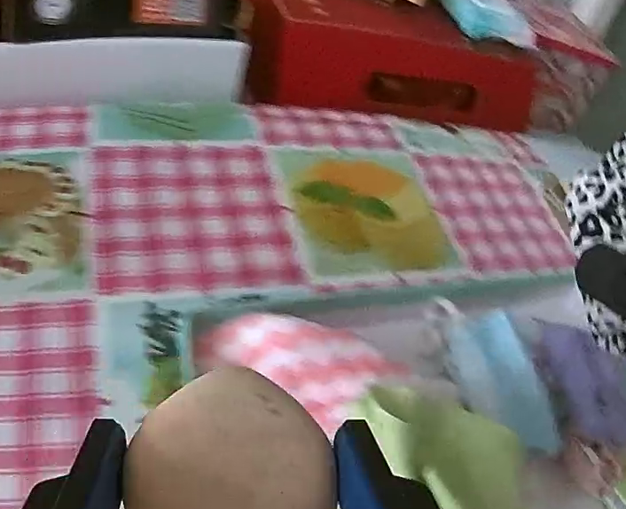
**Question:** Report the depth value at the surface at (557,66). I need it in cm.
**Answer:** ~64.8 cm

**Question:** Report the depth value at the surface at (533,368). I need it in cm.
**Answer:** ~26.9 cm

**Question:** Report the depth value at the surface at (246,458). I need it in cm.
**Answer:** ~10.2 cm

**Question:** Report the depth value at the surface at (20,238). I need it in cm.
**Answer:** ~27.5 cm

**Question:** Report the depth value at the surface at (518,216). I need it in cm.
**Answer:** ~41.8 cm

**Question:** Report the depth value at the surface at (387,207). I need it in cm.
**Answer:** ~37.5 cm

